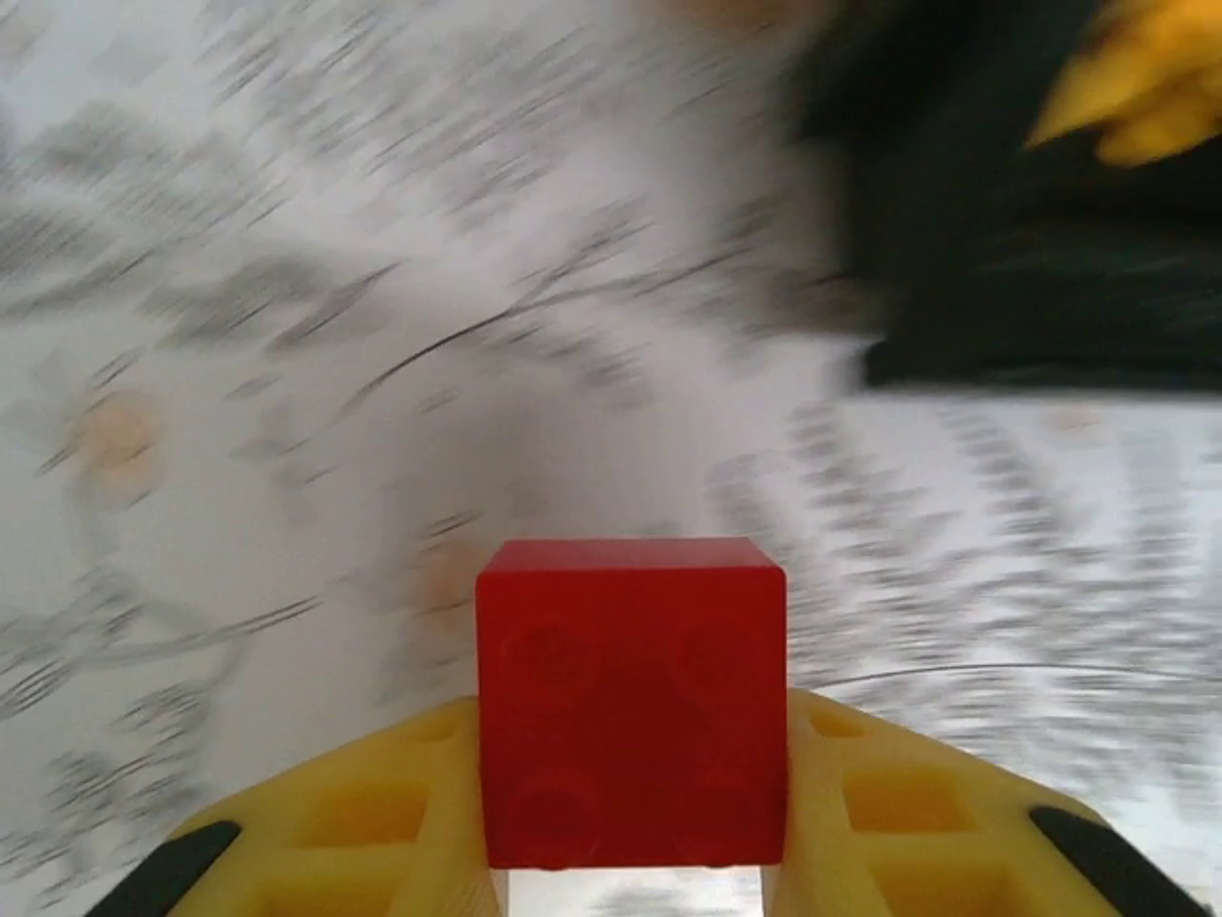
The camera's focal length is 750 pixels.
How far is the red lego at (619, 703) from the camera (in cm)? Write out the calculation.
Actual span ≈ 3.2 cm
Edges: (480, 705), (786, 702)
Span in pixels = √((786 - 480)² + (705 - 702)²) = 306 px
Distance = focal length × actual span / span in pixels = 750 × 3.2 / 306 = 7.8 cm
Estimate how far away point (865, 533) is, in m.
0.14
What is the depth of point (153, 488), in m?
0.12
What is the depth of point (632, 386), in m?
0.13
